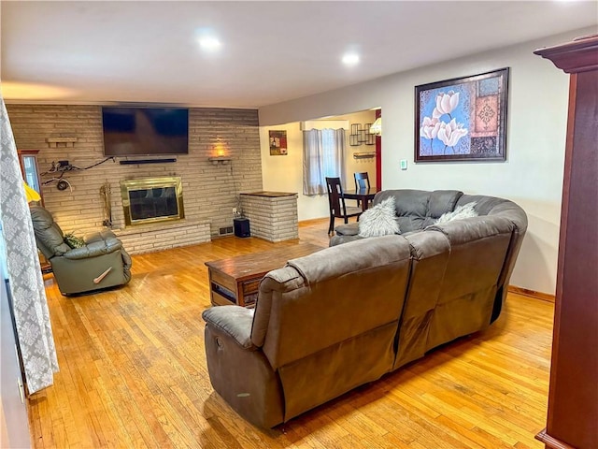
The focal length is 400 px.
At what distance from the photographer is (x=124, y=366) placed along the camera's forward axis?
2.76 meters

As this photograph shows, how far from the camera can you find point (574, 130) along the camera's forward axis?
2.44ft

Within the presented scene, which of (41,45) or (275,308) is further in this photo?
(41,45)

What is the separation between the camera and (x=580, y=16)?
2900 millimetres

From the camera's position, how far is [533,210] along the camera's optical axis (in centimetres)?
370

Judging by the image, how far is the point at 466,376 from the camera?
96.8 inches

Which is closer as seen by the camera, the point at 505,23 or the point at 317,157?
the point at 505,23

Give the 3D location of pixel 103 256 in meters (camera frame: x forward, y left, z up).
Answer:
(4.27, 2.08, -0.34)

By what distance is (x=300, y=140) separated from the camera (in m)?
8.16

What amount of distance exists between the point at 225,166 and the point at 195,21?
15.4 feet

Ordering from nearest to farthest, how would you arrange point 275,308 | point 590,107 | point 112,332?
point 590,107, point 275,308, point 112,332

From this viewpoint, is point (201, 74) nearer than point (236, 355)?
No

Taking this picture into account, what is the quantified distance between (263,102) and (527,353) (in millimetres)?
5386

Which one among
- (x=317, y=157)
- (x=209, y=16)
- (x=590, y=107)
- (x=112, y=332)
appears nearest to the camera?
(x=590, y=107)

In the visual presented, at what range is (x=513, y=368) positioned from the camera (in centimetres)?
254

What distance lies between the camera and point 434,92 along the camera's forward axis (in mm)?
4367

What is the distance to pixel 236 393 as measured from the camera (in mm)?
2078

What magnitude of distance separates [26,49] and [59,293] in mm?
2546

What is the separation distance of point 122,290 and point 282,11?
3.37 metres

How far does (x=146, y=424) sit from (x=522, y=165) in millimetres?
3660

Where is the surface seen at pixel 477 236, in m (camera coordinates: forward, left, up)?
(2.42, -1.08, -0.07)

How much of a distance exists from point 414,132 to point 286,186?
3.81 m

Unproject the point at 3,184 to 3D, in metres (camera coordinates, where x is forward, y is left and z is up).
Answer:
(2.09, 1.53, 0.21)
